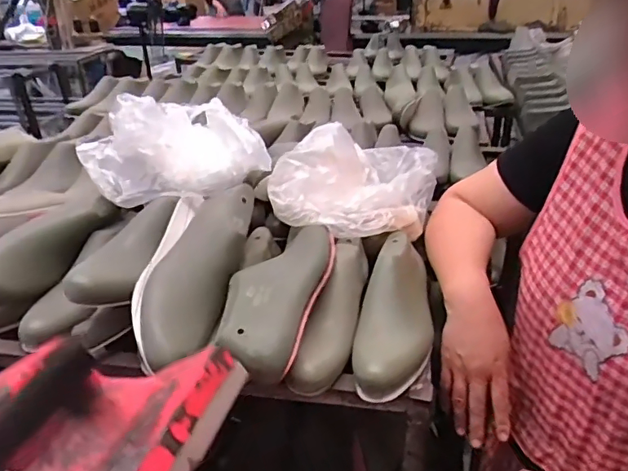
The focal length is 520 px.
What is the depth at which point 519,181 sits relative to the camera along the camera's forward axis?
29.45 inches

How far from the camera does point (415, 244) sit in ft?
2.688

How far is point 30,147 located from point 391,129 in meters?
0.787

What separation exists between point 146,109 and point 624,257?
2.039 ft

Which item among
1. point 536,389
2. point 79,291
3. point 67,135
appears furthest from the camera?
point 67,135

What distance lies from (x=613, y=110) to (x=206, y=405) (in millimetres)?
600

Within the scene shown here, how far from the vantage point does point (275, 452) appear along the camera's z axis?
0.798m

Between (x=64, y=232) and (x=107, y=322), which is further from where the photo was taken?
(x=64, y=232)

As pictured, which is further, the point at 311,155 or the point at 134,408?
the point at 311,155

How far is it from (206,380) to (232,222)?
304 mm

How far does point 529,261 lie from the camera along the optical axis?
27.48 inches

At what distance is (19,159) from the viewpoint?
107.5 cm

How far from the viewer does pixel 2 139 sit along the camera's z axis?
108.1 cm

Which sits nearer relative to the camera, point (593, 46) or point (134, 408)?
point (134, 408)

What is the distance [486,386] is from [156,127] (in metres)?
0.559

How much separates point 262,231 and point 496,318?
0.355 meters

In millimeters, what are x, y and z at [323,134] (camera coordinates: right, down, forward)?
(14, -154, 801)

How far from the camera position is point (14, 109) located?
90.32 inches

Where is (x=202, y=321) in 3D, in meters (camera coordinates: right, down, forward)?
(-0.130, 0.101, 0.614)

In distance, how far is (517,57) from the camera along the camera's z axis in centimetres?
200.9

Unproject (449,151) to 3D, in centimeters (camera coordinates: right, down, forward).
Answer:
(30.3, -18.8, 116.9)

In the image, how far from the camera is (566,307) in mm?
616

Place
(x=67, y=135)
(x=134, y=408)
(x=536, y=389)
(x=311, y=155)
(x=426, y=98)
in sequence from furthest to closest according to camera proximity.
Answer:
(x=426, y=98)
(x=67, y=135)
(x=311, y=155)
(x=536, y=389)
(x=134, y=408)
